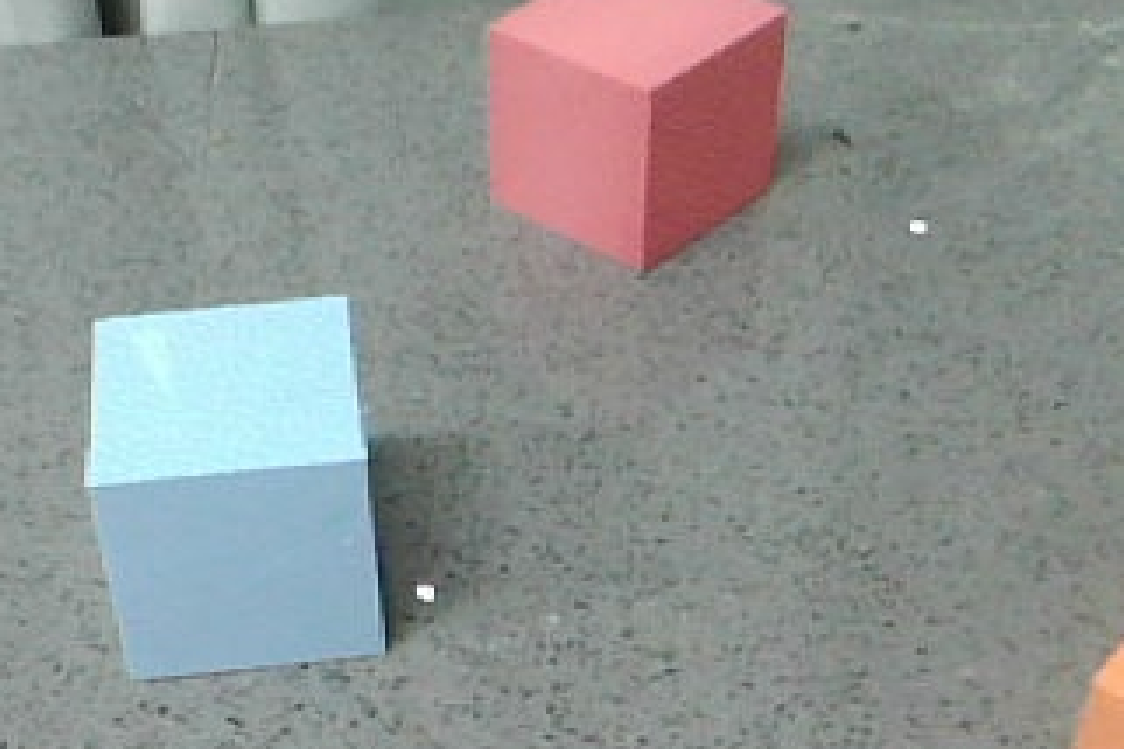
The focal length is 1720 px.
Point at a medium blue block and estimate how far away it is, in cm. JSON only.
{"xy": [225, 474], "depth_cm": 36.2}
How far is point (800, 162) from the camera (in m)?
0.54
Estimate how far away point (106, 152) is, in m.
0.58
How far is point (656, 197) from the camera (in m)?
0.49
